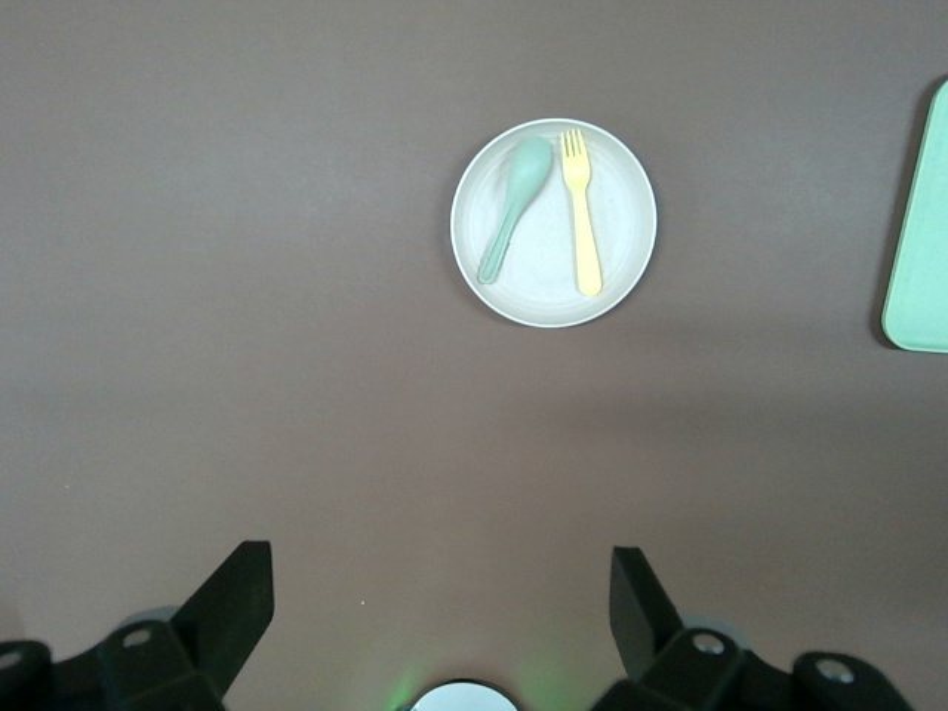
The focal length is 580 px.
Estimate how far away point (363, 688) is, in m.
0.70
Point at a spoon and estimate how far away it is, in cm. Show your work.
Pixel: (531, 162)
Opposite edges: (495, 281), (539, 136)
Size in the image = sqrt((539 - 495)**2 + (281 - 136)**2) = 152 px
True size ~ 14.6 cm
Depth = focal length * true size / size in the image = 580 * 14.6 / 152 = 55.7 cm
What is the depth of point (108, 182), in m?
0.59
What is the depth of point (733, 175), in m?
0.56
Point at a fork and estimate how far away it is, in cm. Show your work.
Pixel: (578, 174)
Opposite edges: (572, 129), (590, 295)
Size in the image = sqrt((590 - 572)**2 + (295 - 129)**2) = 167 px
True size ~ 16.2 cm
Depth = focal length * true size / size in the image = 580 * 16.2 / 167 = 56.3 cm
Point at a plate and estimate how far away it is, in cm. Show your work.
Pixel: (535, 292)
Opposite edges: (553, 119), (553, 326)
Size in the image = 326 - 119 = 207 px
True size ~ 20.2 cm
Depth = focal length * true size / size in the image = 580 * 20.2 / 207 = 56.6 cm
